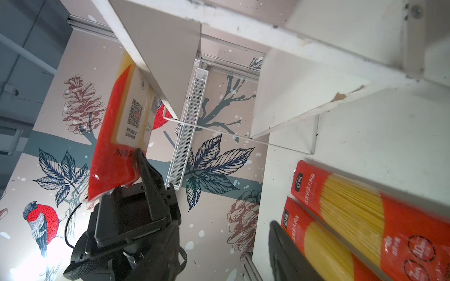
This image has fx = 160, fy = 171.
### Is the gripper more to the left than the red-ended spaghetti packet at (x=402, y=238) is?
Yes.

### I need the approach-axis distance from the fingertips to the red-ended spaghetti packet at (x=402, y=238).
4.2 centimetres.

